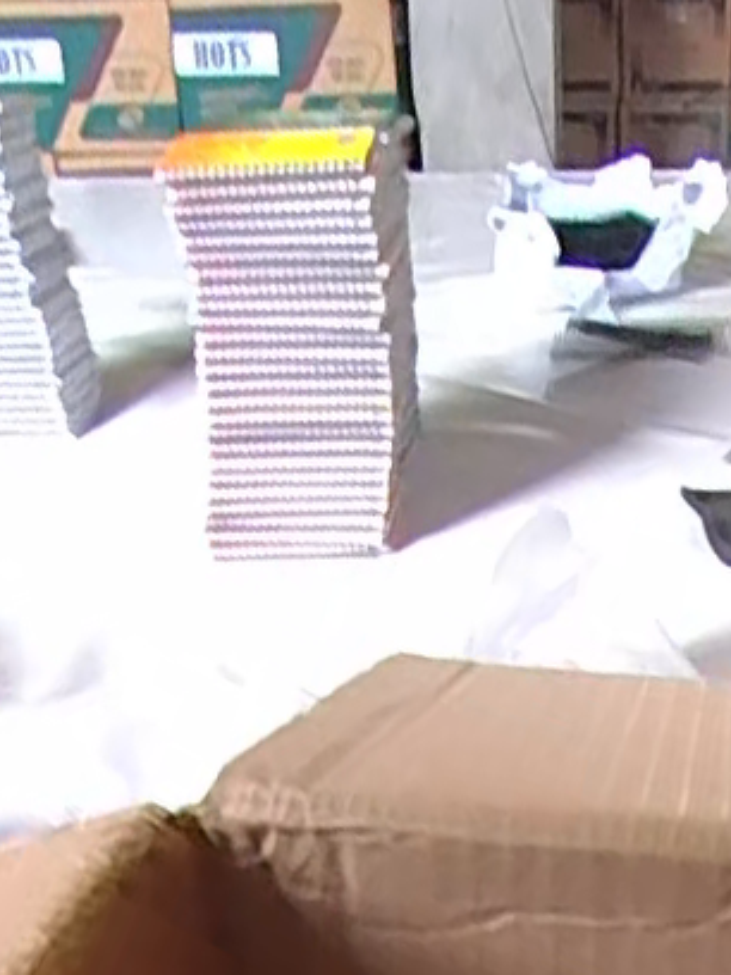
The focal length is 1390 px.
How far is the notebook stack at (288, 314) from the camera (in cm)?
99.6
